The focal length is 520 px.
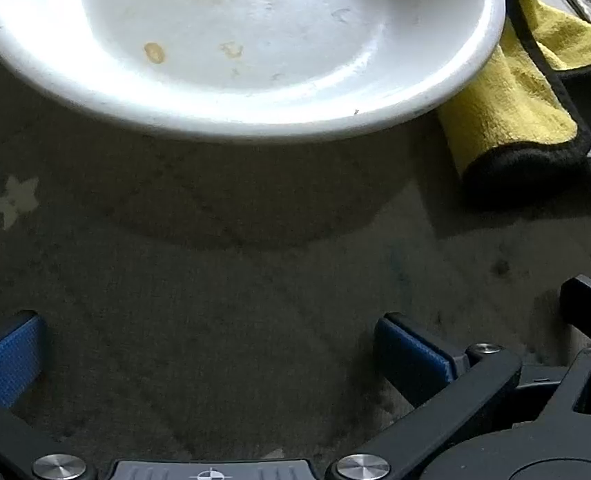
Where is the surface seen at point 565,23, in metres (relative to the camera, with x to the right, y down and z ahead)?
(0.148, -0.109, 0.230)

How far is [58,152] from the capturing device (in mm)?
175

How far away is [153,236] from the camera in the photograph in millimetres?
168

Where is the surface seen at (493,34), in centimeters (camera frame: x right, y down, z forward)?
(7.6, -7.4, 17.1)

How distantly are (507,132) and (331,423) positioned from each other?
11.3 cm

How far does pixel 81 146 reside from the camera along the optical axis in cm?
17.7

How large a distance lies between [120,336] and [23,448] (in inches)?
3.63

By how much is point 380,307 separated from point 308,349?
28 mm

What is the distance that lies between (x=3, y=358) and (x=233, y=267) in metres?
0.081

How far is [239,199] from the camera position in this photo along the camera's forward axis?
178mm

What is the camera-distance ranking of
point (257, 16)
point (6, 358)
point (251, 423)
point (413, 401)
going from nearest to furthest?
point (6, 358) < point (413, 401) < point (251, 423) < point (257, 16)

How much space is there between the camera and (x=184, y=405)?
148 mm

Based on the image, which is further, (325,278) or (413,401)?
(325,278)

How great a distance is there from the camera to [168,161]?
180mm

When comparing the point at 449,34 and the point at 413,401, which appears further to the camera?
the point at 449,34

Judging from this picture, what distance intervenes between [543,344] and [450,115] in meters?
0.092

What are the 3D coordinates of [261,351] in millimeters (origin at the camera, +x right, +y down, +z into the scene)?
(-10, 35, 159)

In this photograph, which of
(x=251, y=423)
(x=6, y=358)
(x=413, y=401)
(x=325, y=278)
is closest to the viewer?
(x=6, y=358)

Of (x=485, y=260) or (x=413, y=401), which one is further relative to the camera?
(x=485, y=260)

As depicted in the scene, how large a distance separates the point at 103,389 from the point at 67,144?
0.303 ft

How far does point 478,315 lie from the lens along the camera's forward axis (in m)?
0.174

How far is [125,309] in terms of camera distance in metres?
0.156

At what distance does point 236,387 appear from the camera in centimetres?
15.3
